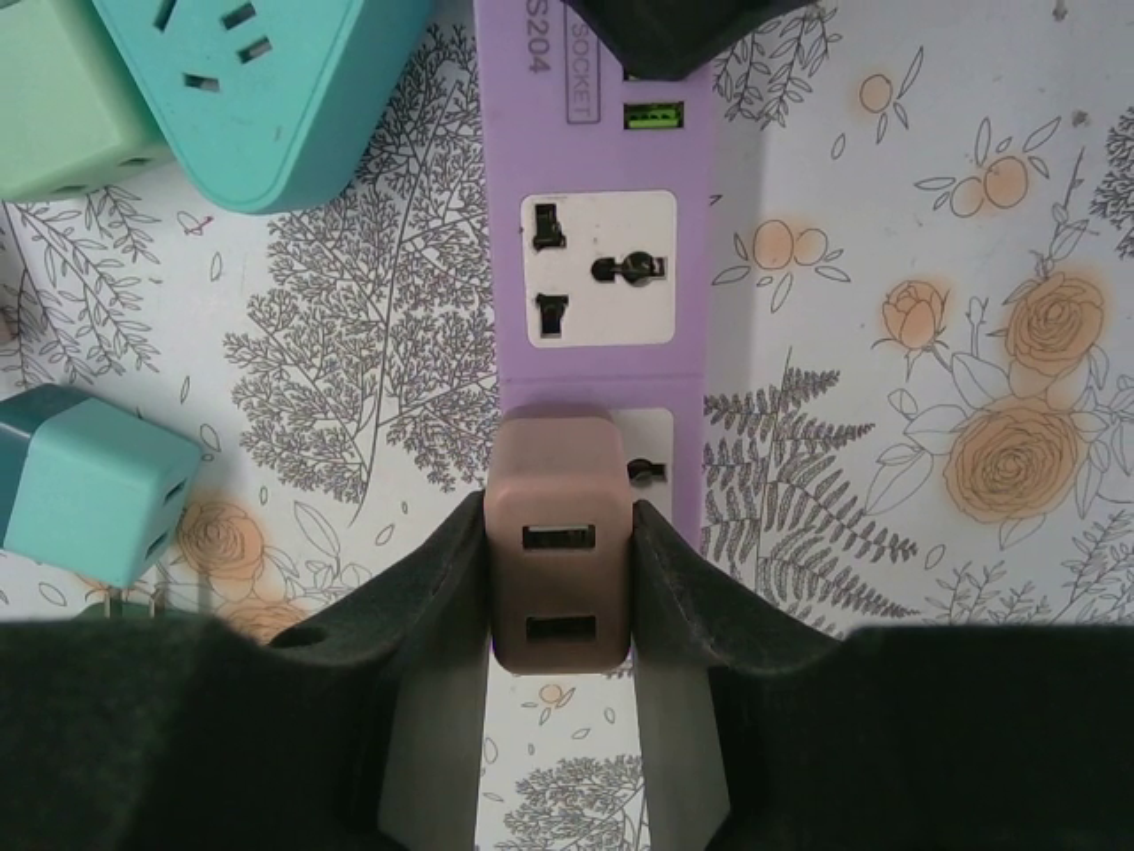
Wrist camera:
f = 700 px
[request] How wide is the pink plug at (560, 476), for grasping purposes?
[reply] approximately 2.5 cm
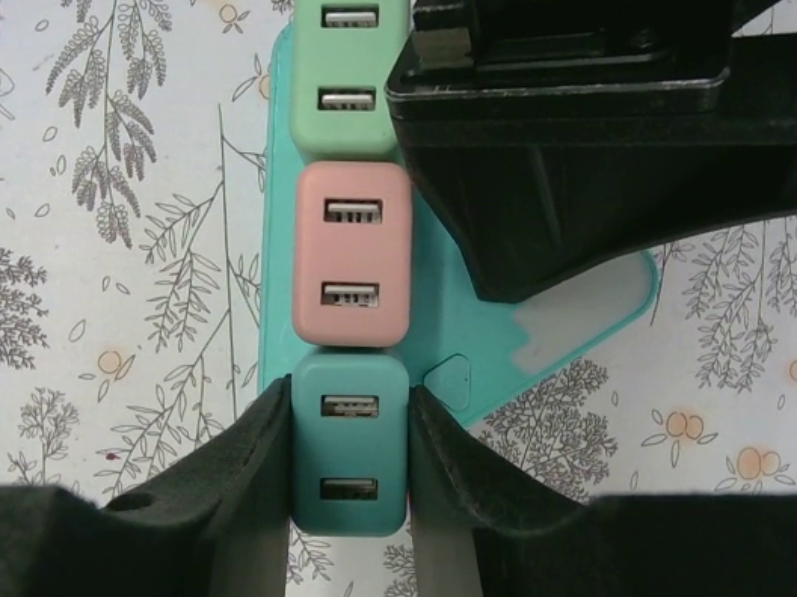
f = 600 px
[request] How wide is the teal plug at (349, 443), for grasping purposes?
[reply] approximately 1.9 cm
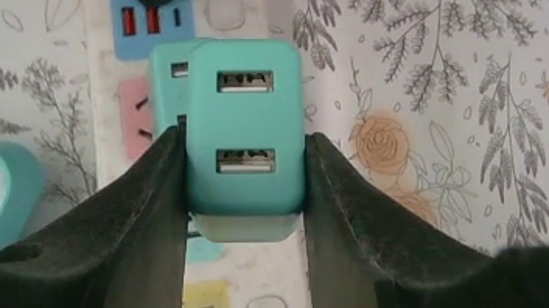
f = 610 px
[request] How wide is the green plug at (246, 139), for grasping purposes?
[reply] approximately 2.5 cm
